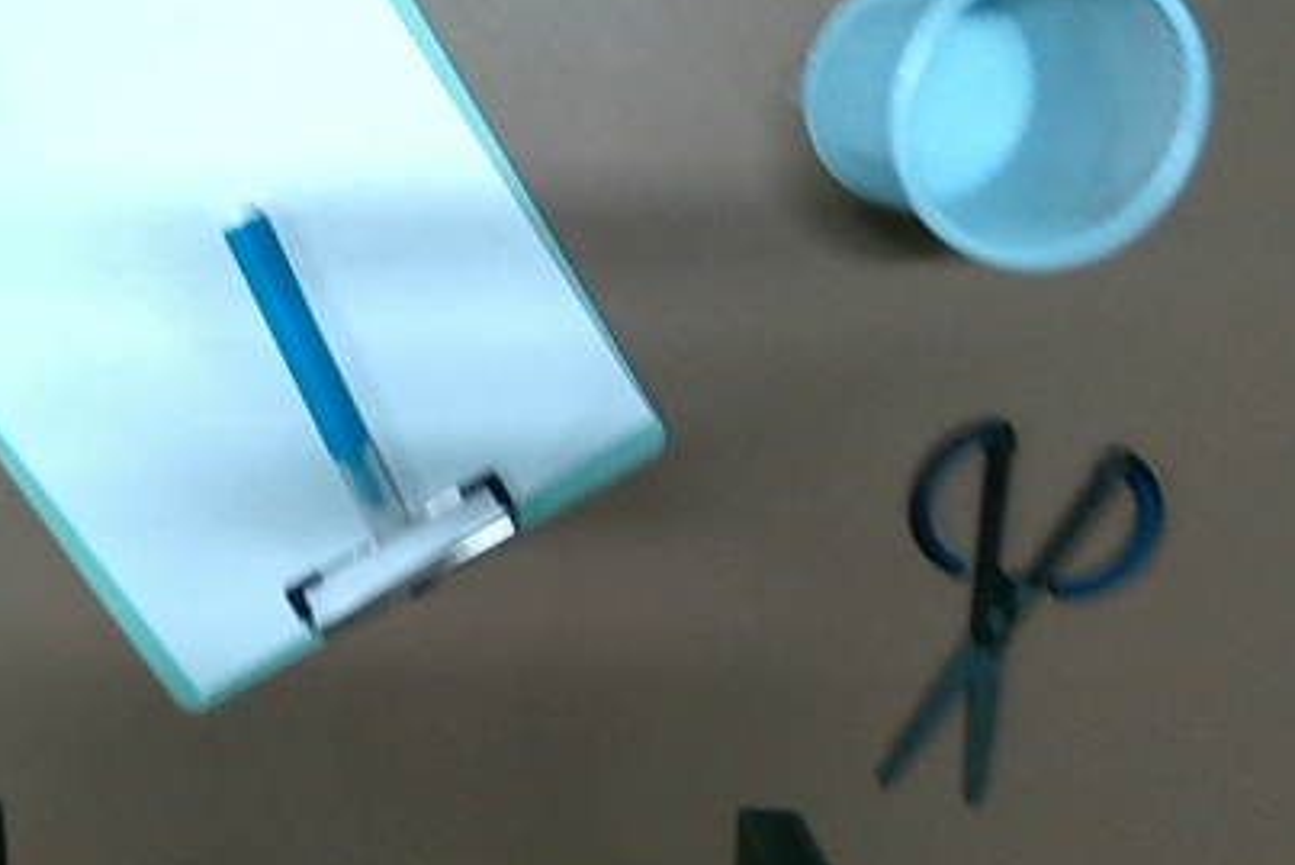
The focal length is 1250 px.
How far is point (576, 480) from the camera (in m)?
0.476
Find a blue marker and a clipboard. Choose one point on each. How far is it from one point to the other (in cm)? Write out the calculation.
Blue marker: pixel (252, 239), depth ≈ 43.8 cm
Clipboard: pixel (123, 20), depth ≈ 43.2 cm
Offset in the image plane ≈ 8.8 cm
Depth offset = 43.8 − 43.2 = 0.6 cm
Distance = √(offset in the image plane² + depth offset²) = √(8.8² + 0.6²) = 8.8 cm
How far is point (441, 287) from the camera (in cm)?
45.7
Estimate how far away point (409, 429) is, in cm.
47.0
